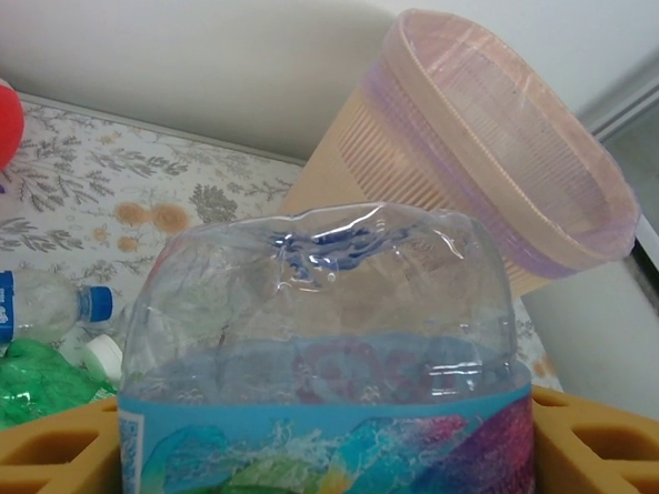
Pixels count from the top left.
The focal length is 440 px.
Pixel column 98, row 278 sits 405 millimetres from the camera.
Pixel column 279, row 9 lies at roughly 478 millimetres from the camera.
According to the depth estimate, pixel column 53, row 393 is 295 millimetres from the camera.
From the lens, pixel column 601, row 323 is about 801 millimetres away.
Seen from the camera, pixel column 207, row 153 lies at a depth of 562 millimetres.
